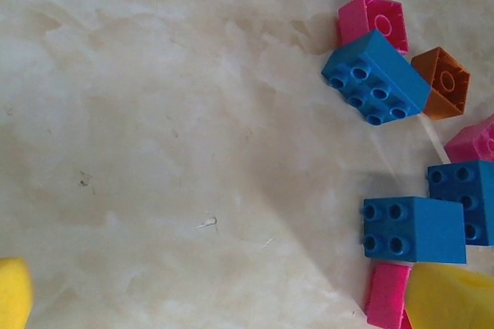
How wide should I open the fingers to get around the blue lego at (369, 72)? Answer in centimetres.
3.5 centimetres

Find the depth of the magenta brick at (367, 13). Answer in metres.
0.213 metres

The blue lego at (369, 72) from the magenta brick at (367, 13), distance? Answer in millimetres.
44 millimetres

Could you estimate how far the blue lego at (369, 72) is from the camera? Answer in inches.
7.6 inches

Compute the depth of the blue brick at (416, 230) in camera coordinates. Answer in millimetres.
178 millimetres

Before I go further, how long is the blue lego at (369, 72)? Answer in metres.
0.051 metres

